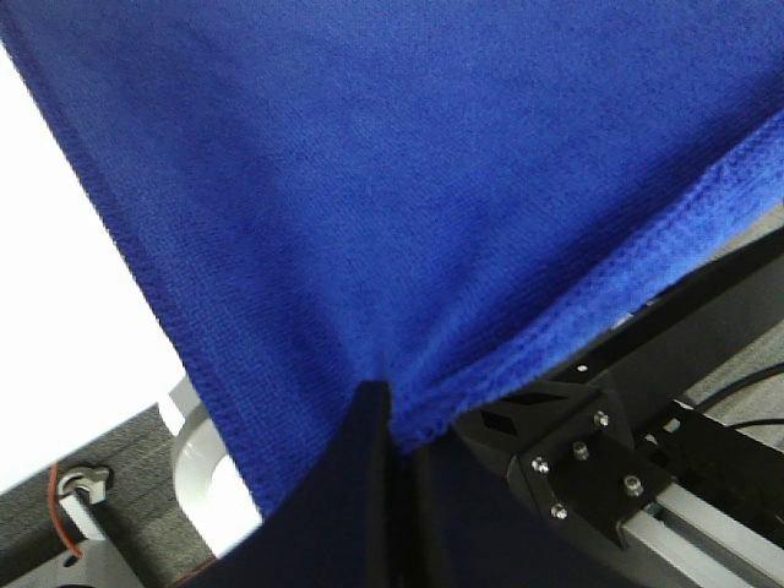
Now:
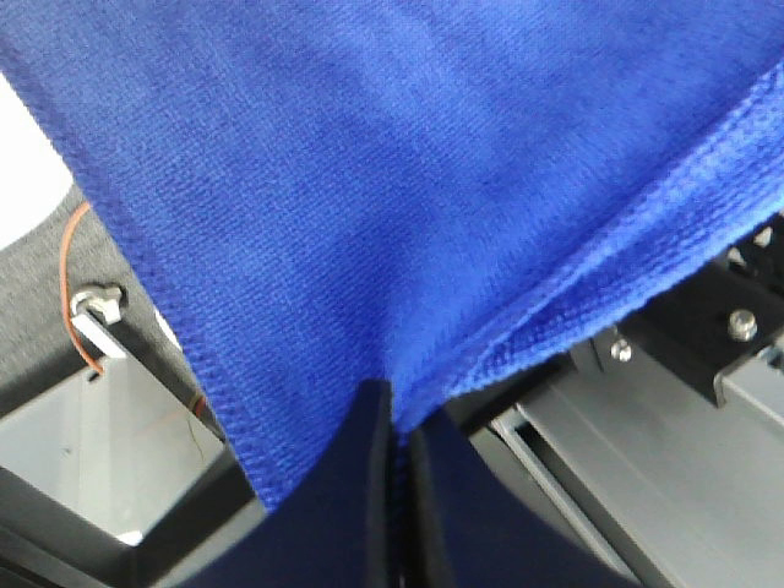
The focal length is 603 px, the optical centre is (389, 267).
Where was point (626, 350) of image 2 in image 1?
[562, 511]
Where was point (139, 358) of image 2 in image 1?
[115, 543]
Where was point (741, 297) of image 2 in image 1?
[631, 465]
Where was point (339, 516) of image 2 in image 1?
on the gripper
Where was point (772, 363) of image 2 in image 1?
[656, 516]
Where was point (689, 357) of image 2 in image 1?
[600, 510]
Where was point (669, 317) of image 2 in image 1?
[586, 482]
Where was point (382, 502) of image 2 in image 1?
on the gripper
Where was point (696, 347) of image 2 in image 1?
[604, 502]
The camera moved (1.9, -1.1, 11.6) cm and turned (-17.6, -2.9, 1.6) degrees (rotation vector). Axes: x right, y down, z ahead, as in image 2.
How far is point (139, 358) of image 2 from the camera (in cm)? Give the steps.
Match in image 1: (115, 543)
Lens distortion: small
Without the rotation = (115, 543) rotated by (17.6, 2.9, -1.6) degrees = (177, 344)
Parallax in x = 177 - 139 = 38 px
Pixels from centre = 177 - 389 = -212 px
Depth = (focal length * move right - pixels from centre * move ahead) / parallax = (603 * 1.9 - (-212) * 11.6) / 38 = (1145.7 - (-2459.2)) / 38 = 3604.9 / 38 = 94.9 cm
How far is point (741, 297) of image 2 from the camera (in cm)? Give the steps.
Match in image 1: (631, 465)
Lens distortion: small
Without the rotation = (631, 465) rotated by (17.6, 2.9, -1.6) degrees = (657, 268)
Parallax in x = 657 - 741 = -84 px
Pixels from centre = 657 - 389 = 268 px
Depth = (focal length * move right - pixels from centre * move ahead) / parallax = (603 * 1.9 - 268 * 11.6) / (-84) = (1145.7 - 3108.8) / (-84) = -1963.1 / (-84) = 23.4 cm
